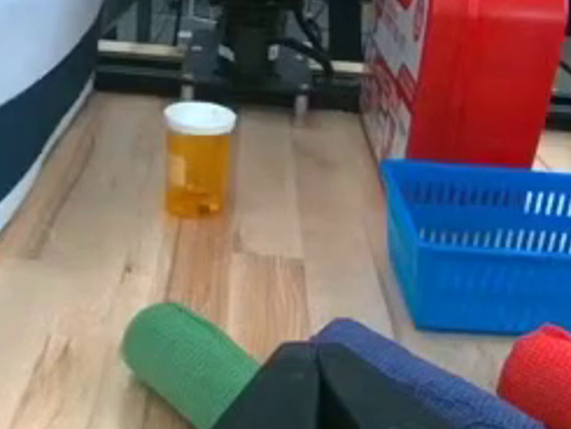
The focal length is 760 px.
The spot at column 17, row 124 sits 43 centimeters from the camera.
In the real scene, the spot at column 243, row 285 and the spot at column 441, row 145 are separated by 16 centimeters, point to point.
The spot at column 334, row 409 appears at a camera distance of 9 centimeters.
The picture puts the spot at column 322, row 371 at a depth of 9 centimeters.
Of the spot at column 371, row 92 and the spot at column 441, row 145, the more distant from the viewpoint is the spot at column 371, row 92.
